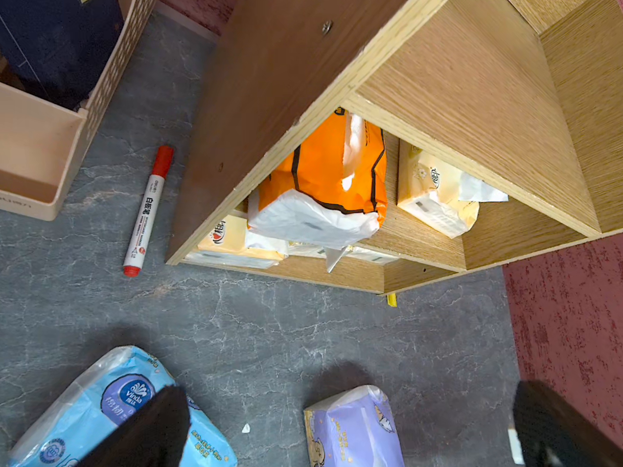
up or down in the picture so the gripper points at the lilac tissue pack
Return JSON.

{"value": "down"}

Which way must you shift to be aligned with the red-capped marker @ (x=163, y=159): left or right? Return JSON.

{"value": "left"}

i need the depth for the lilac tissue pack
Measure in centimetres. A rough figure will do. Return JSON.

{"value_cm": 39}

